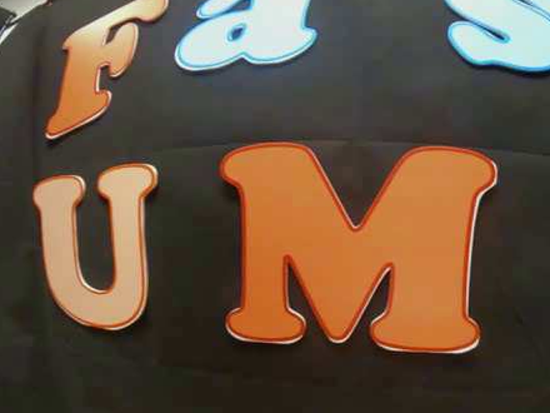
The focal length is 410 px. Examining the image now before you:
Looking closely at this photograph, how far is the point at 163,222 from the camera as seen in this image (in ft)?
1.94

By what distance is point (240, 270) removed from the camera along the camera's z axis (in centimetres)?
54.3

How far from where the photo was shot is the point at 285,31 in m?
0.58

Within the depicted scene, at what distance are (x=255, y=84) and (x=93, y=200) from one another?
350mm

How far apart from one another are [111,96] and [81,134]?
95mm

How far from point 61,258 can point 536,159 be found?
780 mm

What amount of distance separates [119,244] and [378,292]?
16.20 inches

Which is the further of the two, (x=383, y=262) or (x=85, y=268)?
(x=85, y=268)

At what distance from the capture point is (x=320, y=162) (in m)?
0.52

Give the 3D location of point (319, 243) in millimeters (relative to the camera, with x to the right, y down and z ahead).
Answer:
(56, 53, 500)

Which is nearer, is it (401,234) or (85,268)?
(401,234)

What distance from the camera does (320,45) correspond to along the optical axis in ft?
1.82

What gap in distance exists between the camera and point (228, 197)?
1.832 ft

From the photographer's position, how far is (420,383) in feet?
1.47

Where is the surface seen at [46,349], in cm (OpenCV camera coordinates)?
(-49.5, 29.0, 69.3)

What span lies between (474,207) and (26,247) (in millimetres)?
815

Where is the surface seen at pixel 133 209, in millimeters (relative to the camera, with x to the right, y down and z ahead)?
(-224, -5, 609)

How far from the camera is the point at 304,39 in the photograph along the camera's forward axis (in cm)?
56.7

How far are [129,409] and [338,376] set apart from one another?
409 mm

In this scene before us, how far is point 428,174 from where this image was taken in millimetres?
465
